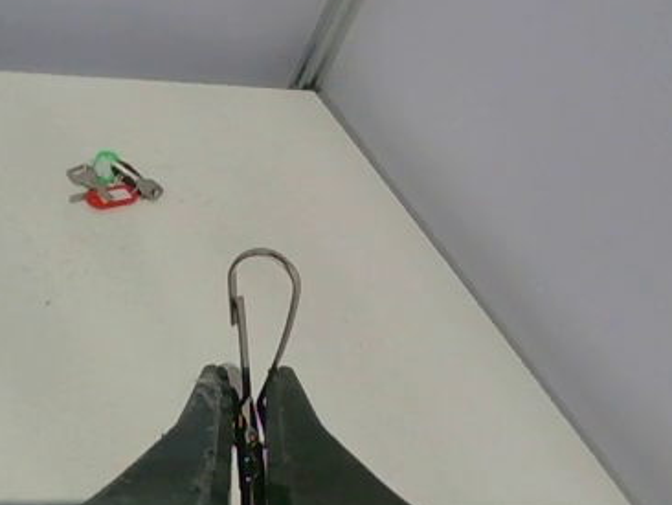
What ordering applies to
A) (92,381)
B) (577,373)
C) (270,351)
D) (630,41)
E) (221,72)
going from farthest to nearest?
(221,72), (577,373), (630,41), (270,351), (92,381)

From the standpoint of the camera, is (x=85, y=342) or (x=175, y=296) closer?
(x=85, y=342)

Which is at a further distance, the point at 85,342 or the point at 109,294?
the point at 109,294

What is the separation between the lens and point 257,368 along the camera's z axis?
55.2 centimetres

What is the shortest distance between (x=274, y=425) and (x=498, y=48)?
0.708 meters

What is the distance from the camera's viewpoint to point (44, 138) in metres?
0.630

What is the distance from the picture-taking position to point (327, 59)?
37.17 inches

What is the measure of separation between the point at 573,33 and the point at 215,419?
2.192 feet

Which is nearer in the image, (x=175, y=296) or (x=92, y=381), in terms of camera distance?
(x=92, y=381)

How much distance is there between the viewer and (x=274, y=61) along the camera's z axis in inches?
36.64

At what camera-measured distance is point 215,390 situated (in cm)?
12.3

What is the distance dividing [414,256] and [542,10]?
26.4cm

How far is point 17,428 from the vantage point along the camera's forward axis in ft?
1.388

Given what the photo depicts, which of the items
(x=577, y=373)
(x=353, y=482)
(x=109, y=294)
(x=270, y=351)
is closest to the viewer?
(x=353, y=482)

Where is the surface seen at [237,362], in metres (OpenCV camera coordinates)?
(-0.077, 0.086, 0.547)

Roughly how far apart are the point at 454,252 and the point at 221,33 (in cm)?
37.5

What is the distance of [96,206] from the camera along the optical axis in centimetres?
59.8

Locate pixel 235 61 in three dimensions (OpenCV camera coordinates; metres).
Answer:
(-0.126, -0.237, 0.898)

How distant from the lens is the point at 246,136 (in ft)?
2.566

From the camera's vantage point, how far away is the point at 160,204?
63.8cm

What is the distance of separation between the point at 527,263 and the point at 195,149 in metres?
0.354

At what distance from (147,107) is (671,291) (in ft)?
1.720

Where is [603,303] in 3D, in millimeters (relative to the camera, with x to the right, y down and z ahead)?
(244, 48, 682)
